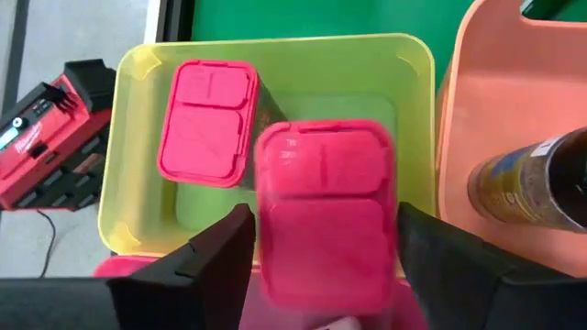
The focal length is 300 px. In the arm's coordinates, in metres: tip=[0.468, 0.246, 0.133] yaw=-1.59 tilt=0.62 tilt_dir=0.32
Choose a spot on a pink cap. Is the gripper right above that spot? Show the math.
Pink cap: pixel (274, 220)
Where the gripper would land: (323, 219)
Offset right in the picture ≈ -0.014 m
Offset up in the picture ≈ -0.001 m
Picture right, in the arm's axes = (cos(yaw), sin(yaw)) = (cos(-1.59), sin(-1.59)) = (-0.019, -1.000)
Picture up, in the arm's axes = (-sin(yaw), cos(yaw)) = (1.000, -0.019)
Move = offset right · picture right + offset up · picture up = -0.014 · (-0.019, -1.000) + (-0.001) · (1.000, -0.019) = (-0.001, 0.014) m
New position = tip + move = (0.468, 0.246) + (-0.001, 0.014) = (0.467, 0.260) m
Length of the move = √((-0.001)² + 0.014²) = 0.014 m
Lined up (within 0.02 m)? 0.014 < 0.02, so yes
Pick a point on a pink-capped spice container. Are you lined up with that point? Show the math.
Pink-capped spice container: pixel (326, 211)
Where the gripper would land: (323, 219)
Offset right in the picture ≈ 0.003 m
Offset up in the picture ≈ 0.002 m
Picture right, in the arm's axes = (cos(yaw), sin(yaw)) = (cos(-1.59), sin(-1.59)) = (-0.019, -1.000)
Picture up, in the arm's axes = (-sin(yaw), cos(yaw)) = (1.000, -0.019)
Move = offset right · picture right + offset up · picture up = 0.003 · (-0.019, -1.000) + 0.002 · (1.000, -0.019) = (0.002, -0.003) m
New position = tip + move = (0.468, 0.246) + (0.002, -0.003) = (0.470, 0.243) m
Length of the move = √(0.002² + (-0.003)²) = 0.004 m
Lined up (within 0.02 m)? 0.004 < 0.02, so yes
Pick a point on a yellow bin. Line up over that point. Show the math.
Yellow bin: pixel (138, 157)
Where the gripper would land: (323, 219)
Offset right in the picture ≈ -0.129 m
Offset up in the picture ≈ 0.045 m
Picture right, in the arm's axes = (cos(yaw), sin(yaw)) = (cos(-1.59), sin(-1.59)) = (-0.019, -1.000)
Picture up, in the arm's axes = (-sin(yaw), cos(yaw)) = (1.000, -0.019)
Move = offset right · picture right + offset up · picture up = -0.129 · (-0.019, -1.000) + 0.045 · (1.000, -0.019) = (0.047, 0.128) m
New position = tip + move = (0.468, 0.246) + (0.047, 0.128) = (0.515, 0.374) m
Length of the move = √(0.047² + 0.128²) = 0.136 m
Already lined up (within 0.02 m)? 0.136 ≥ 0.02, so no
